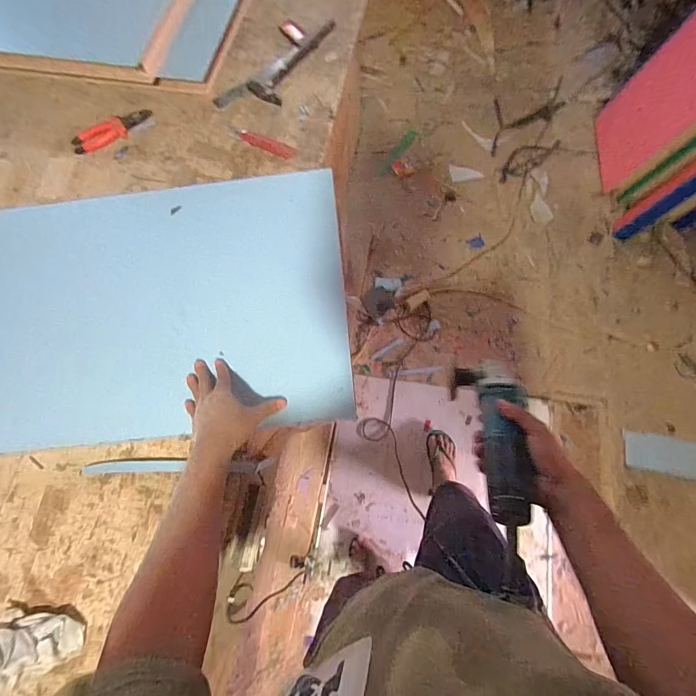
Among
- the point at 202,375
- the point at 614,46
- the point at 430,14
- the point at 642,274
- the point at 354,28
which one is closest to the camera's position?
the point at 202,375

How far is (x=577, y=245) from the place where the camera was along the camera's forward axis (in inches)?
60.09

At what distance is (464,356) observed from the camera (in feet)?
4.86

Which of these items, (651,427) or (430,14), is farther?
(430,14)

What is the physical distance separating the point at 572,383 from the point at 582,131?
119.3 cm

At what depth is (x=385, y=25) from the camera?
1.92 m

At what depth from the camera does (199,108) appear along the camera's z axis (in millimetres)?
863

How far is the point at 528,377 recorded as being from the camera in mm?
1396

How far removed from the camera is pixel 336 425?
4.574 feet

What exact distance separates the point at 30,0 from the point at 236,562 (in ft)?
4.76

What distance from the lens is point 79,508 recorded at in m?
0.62

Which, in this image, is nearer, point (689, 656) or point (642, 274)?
point (689, 656)

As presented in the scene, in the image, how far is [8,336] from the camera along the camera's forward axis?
28.06 inches

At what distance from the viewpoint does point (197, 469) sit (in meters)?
0.44

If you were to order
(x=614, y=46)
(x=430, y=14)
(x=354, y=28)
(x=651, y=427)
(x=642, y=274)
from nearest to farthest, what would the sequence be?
(x=354, y=28)
(x=651, y=427)
(x=642, y=274)
(x=614, y=46)
(x=430, y=14)

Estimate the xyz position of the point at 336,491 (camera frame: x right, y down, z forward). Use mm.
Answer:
(-42, 527, 1337)

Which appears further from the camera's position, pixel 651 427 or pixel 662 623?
pixel 651 427

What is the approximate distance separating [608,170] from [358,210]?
1.07 m

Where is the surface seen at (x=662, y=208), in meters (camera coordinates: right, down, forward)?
(1.219, -0.543, 1.415)

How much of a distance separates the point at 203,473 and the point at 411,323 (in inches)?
45.47

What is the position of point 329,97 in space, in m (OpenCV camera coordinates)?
(-0.043, -0.574, 0.836)

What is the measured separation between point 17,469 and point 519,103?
2.25 meters

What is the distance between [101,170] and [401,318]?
3.486ft
